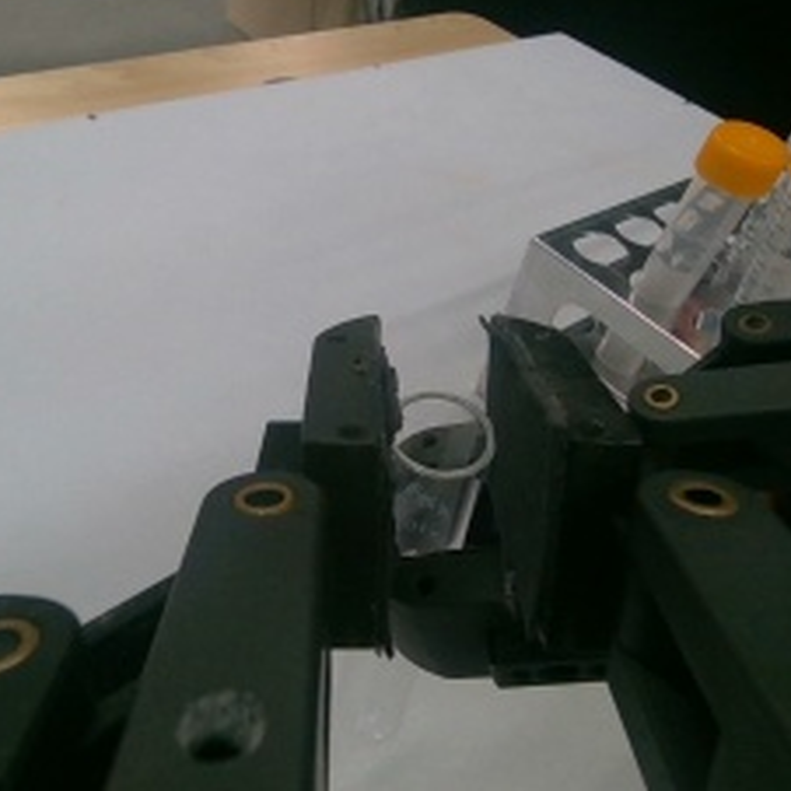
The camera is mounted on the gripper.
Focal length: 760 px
Across, is the orange cap @ <747, 152> bigger than 4cm? nope
How far away from the viewer does the orange cap @ <747, 152> sit? 19.2cm
